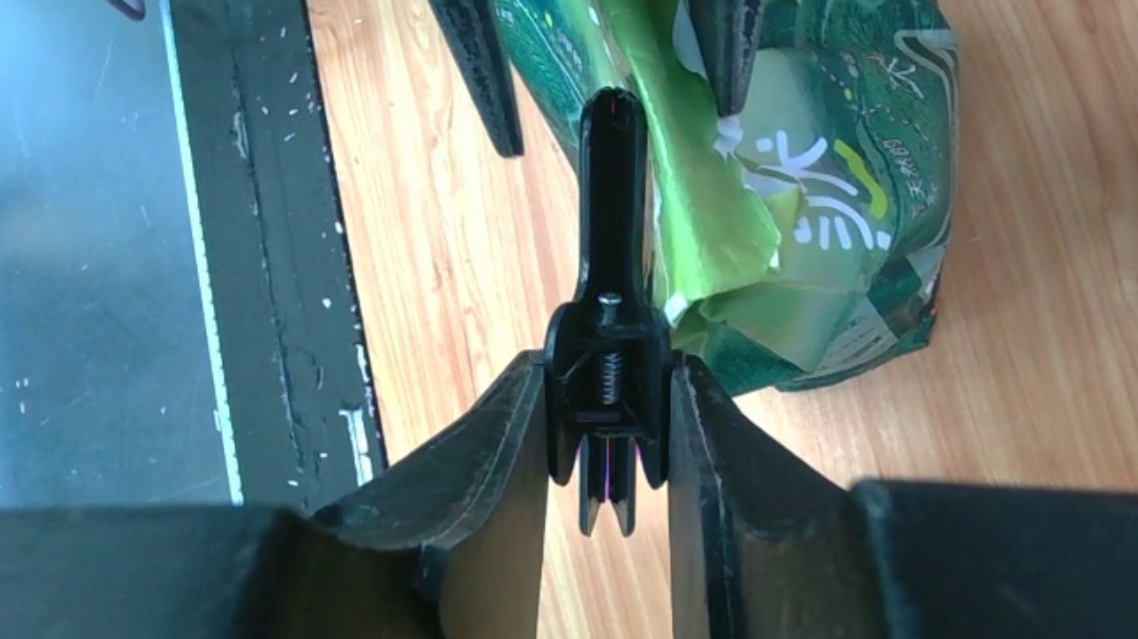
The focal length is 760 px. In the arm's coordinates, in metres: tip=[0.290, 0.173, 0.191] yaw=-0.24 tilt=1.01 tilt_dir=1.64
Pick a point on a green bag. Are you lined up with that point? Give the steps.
Green bag: at (807, 186)
Where the gripper would land if it went straight down: (783, 350)
Offset right in the image ≈ 0.040 m
Offset up in the image ≈ 0.040 m
Image right, in the arm's axes = (cos(yaw), sin(yaw)) = (cos(-0.24), sin(-0.24)) = (0.971, -0.238)
Image up, in the arm's axes = (-sin(yaw), cos(yaw)) = (0.238, 0.971)
Move = offset right × image right + offset up × image up = 0.040 × (0.971, -0.238) + 0.040 × (0.238, 0.971) = (0.048, 0.029) m
New position = tip + move = (0.290, 0.173) + (0.048, 0.029) = (0.338, 0.202) m
Distance to move = √(0.048² + 0.029²) = 0.056 m
Lined up (within 0.02 m)? 0.056 ≥ 0.02, so no
